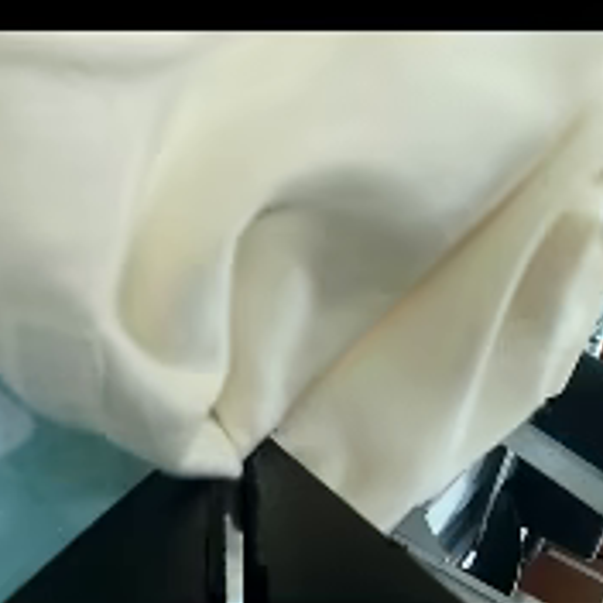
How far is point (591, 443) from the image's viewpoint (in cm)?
57.3

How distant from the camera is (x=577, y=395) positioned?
0.593 metres

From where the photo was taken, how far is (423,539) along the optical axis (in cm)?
41.1

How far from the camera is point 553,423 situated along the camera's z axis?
584 mm

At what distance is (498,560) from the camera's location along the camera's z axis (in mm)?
624

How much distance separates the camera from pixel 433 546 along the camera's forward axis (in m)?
0.408

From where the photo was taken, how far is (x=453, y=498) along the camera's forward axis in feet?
1.763
